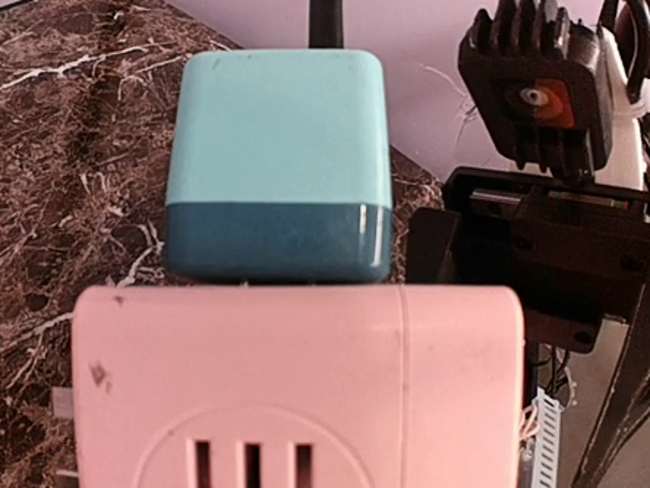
### Give the depth of pixel column 540, row 223 relative to the camera.
A. 48mm
B. 159mm
C. 88mm
B. 159mm

### What distance is pixel column 404, row 59 from the camera at?
A. 716mm
B. 465mm
C. 302mm
A. 716mm

### What is the distance between the camera and pixel column 561, row 210?
A. 237mm
B. 159mm
B. 159mm

### What's the distance to pixel column 581, row 298 from the camera position?
A. 253mm
B. 120mm
C. 175mm
D. 83mm
C. 175mm

### Does pixel column 10, row 460 sit beyond the 500mm mark from the camera?
A. No
B. Yes
A. No

### Which is closer: pixel column 12, row 345, pixel column 397, row 200?
A. pixel column 12, row 345
B. pixel column 397, row 200
A. pixel column 12, row 345

